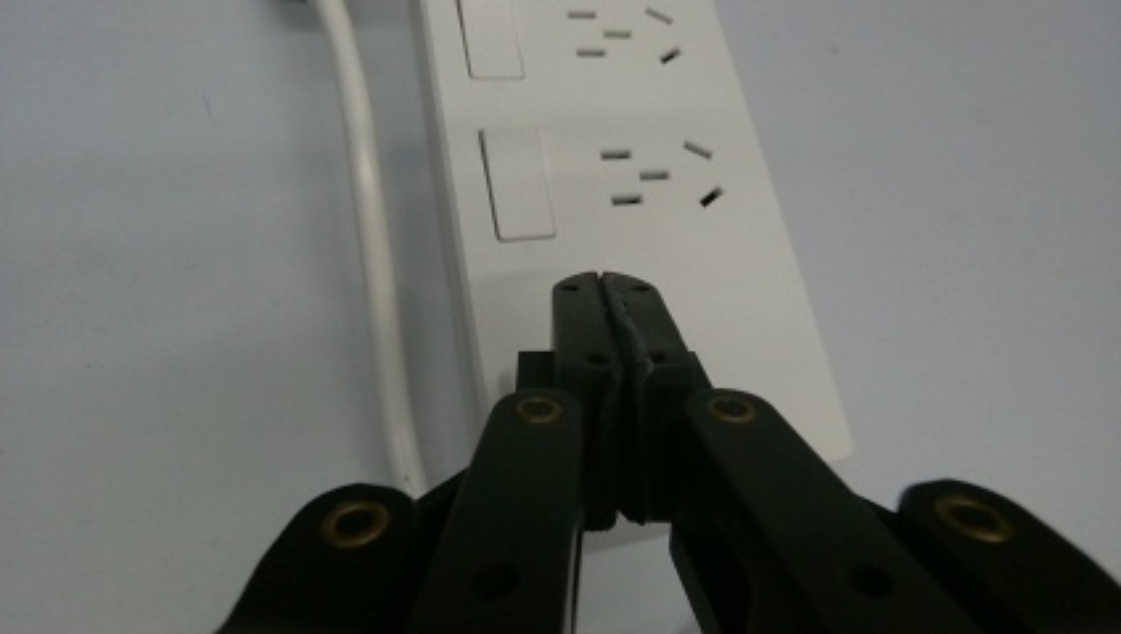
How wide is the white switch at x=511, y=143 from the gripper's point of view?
1.3 cm
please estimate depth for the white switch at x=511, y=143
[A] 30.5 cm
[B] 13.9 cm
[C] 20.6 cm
B
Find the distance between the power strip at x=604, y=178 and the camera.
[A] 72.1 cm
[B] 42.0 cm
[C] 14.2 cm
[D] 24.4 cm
C
